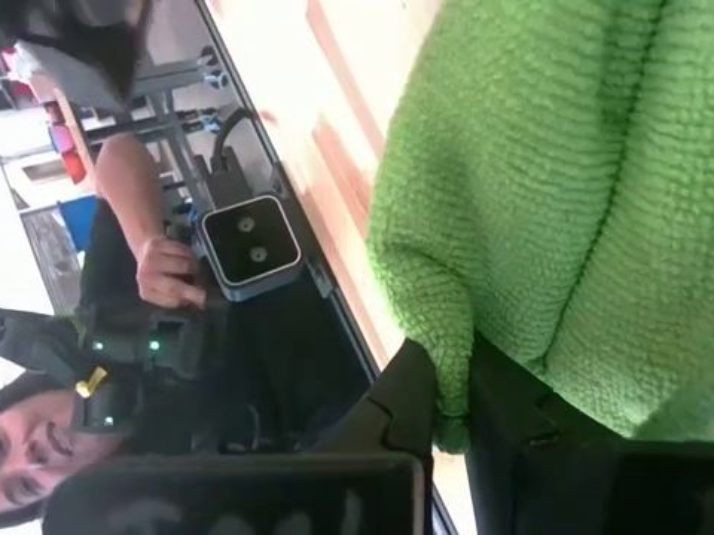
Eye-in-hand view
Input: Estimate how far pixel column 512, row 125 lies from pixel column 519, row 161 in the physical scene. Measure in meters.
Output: about 0.007 m
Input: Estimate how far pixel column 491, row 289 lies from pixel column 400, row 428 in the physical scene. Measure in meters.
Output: about 0.047 m
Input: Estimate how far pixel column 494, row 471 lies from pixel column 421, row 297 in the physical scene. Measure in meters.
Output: about 0.035 m
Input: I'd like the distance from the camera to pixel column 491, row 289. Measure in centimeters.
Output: about 10.2 cm
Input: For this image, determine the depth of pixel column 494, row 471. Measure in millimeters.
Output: about 76 mm
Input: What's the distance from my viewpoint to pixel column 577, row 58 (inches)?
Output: about 3.1 in
